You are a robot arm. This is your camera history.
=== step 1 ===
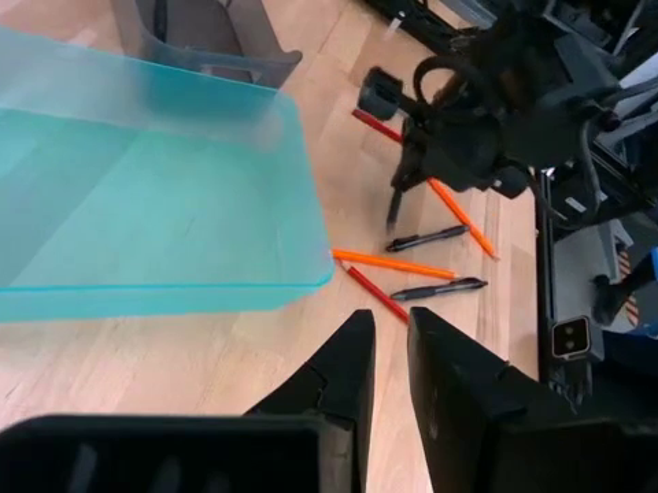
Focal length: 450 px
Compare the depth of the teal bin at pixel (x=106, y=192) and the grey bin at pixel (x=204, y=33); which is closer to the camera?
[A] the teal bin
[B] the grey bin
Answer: [A]
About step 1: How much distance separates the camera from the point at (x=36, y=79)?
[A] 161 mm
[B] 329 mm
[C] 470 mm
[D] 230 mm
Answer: [B]
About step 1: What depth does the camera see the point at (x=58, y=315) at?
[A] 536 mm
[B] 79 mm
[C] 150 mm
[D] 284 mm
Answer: [D]
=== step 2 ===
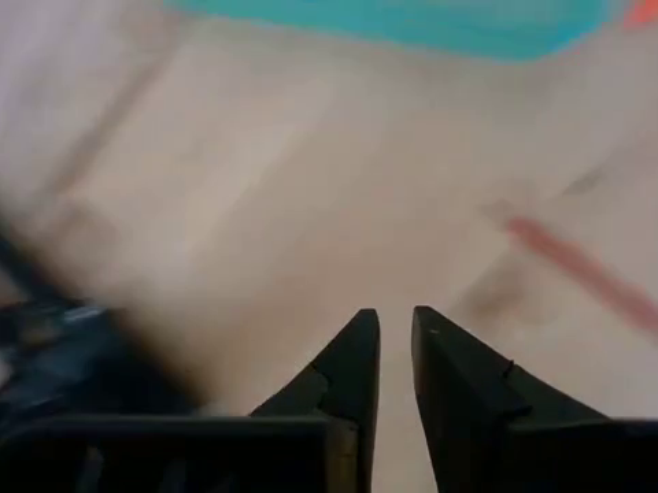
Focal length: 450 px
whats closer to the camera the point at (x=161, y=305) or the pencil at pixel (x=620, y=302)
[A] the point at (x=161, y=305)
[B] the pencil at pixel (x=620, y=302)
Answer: [B]
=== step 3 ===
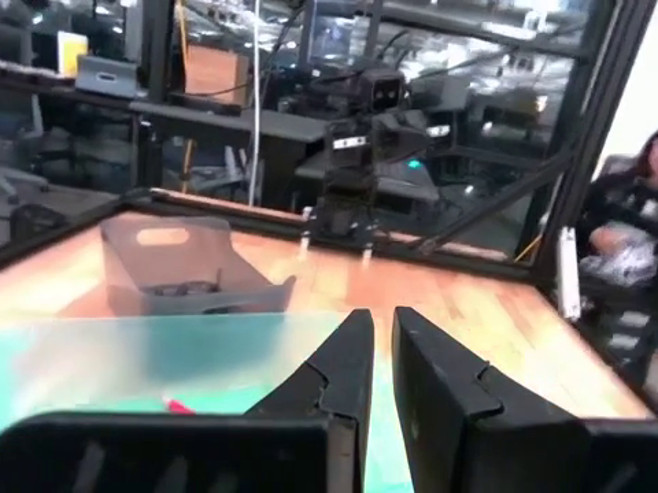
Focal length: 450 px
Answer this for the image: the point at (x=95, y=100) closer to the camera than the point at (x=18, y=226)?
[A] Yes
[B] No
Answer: [B]
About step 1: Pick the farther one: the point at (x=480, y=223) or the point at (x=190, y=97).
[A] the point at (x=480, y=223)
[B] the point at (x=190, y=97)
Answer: [A]
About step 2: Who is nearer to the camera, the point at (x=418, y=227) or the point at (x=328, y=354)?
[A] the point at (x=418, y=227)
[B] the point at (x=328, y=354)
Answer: [B]
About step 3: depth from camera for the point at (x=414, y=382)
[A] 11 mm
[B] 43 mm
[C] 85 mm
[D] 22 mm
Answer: [C]
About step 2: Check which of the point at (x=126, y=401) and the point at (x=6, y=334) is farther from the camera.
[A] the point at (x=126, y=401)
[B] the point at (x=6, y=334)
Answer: [B]
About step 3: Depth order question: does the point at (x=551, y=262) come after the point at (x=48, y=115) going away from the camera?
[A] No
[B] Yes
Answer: [A]
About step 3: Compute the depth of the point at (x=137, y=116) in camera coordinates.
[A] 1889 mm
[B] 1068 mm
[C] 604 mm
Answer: [B]
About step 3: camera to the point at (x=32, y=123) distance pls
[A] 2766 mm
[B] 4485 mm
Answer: [A]
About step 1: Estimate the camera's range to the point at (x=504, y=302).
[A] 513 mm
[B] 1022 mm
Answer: [A]
